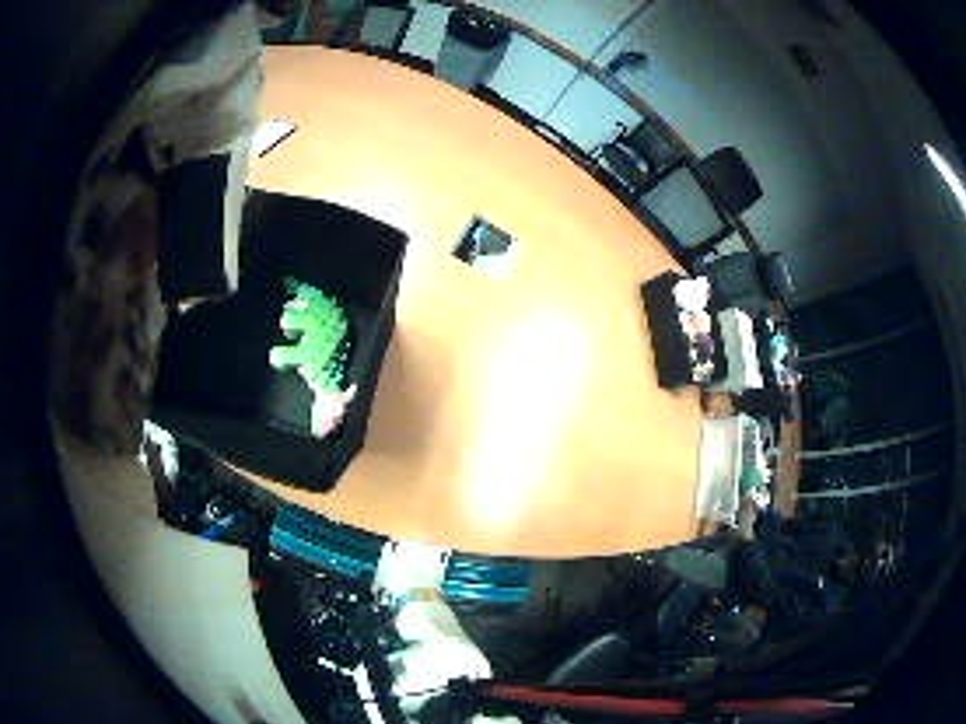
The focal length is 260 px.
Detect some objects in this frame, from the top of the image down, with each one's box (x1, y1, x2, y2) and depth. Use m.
black office chair: [592, 119, 682, 196], 1.815 m
black office chair: [640, 147, 763, 266], 2.109 m
small dark square object: [452, 217, 514, 266], 0.632 m
black storage bin: [640, 273, 728, 388], 0.800 m
green dinosaur toy: [270, 276, 357, 437], 0.365 m
white plush toy: [672, 276, 710, 311], 0.874 m

